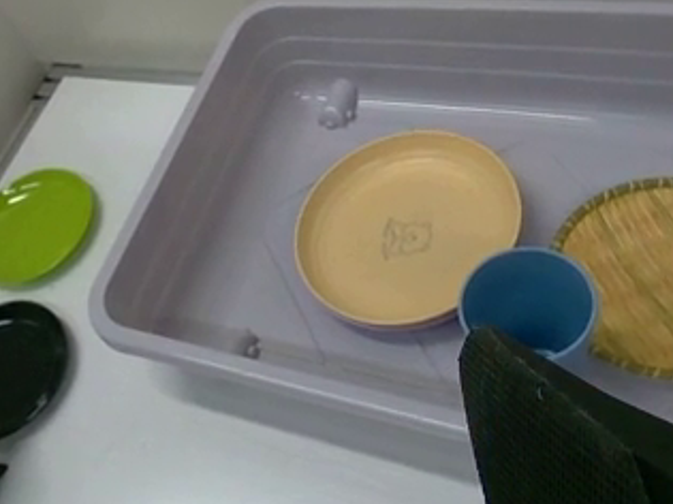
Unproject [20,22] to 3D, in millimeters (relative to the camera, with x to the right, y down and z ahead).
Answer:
(-396, -288, 1007)

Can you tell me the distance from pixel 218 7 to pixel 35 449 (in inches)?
19.12

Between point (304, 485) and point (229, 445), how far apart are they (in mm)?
77

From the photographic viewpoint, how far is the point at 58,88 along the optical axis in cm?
102.0

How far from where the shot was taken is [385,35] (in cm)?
80.9

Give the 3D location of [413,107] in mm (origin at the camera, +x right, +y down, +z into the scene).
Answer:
(75, -145, 852)

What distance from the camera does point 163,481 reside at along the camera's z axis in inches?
27.71

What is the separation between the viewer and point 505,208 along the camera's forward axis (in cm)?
72.8

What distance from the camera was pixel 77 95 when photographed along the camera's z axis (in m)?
1.004

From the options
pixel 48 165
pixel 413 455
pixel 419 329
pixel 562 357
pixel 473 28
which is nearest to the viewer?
pixel 562 357

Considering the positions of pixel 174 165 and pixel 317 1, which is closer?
pixel 174 165

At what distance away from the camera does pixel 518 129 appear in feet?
2.655

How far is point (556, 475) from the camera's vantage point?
10.6cm

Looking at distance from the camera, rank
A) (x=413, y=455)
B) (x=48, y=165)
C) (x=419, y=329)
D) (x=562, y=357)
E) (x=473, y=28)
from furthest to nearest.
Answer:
(x=48, y=165) → (x=473, y=28) → (x=419, y=329) → (x=413, y=455) → (x=562, y=357)

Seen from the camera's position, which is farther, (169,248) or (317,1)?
(317,1)

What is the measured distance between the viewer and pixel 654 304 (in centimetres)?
67.3

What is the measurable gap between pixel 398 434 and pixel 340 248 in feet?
0.583

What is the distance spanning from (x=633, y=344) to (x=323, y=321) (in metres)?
0.251

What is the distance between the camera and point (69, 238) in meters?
0.866

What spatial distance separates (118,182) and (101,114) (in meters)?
0.118

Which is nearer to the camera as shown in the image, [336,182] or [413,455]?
[413,455]

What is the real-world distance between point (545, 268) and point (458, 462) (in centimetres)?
17.0

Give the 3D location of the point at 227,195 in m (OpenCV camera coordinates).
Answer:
(-0.108, -0.056, 0.822)
